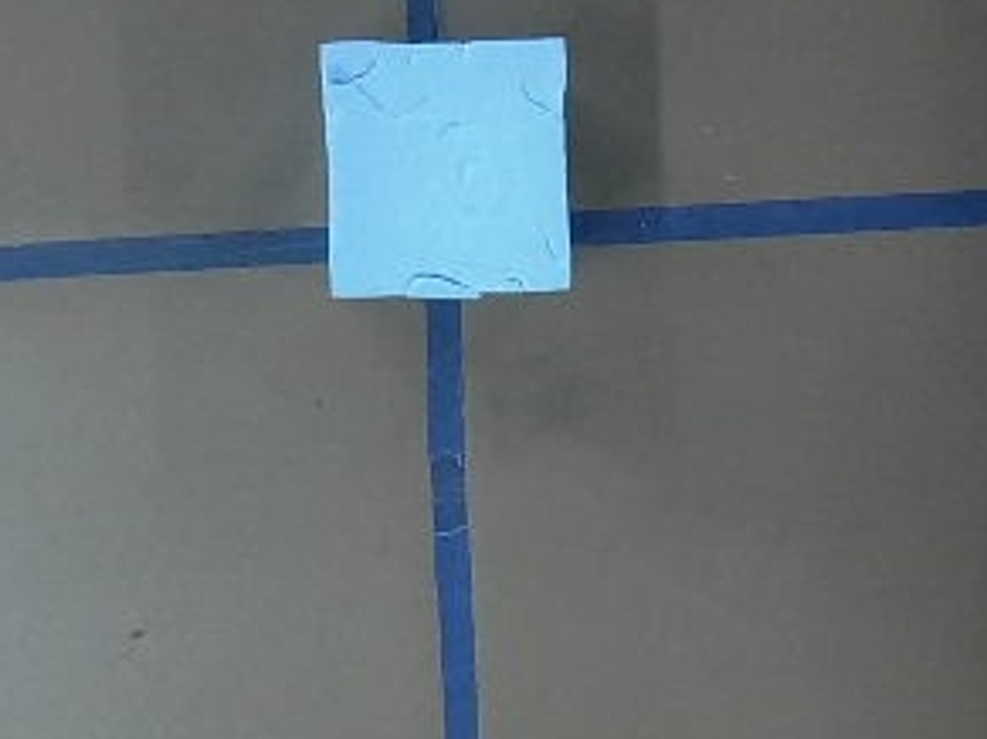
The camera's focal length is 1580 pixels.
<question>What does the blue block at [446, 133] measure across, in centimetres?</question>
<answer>5.6 cm</answer>
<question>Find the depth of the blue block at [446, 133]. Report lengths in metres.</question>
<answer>0.380 m</answer>
